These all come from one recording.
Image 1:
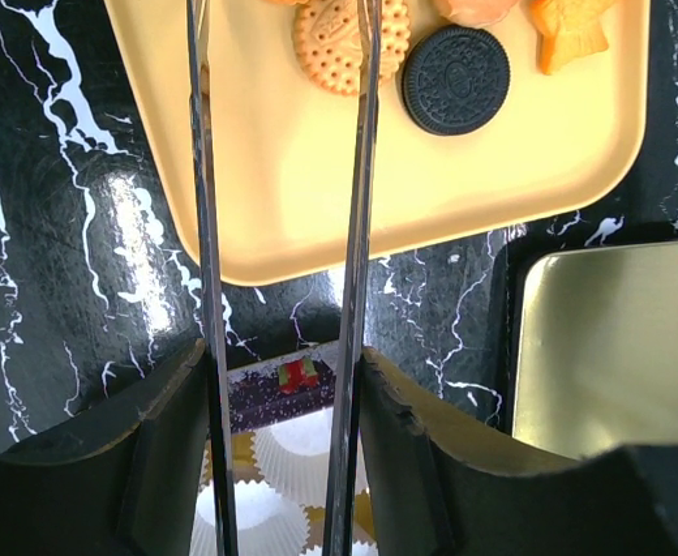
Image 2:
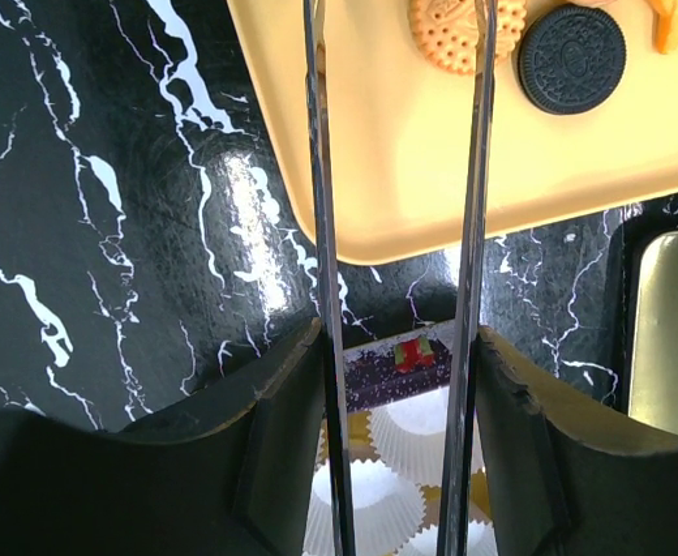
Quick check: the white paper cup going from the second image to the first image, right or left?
Left.
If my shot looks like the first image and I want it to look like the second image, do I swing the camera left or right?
Left.
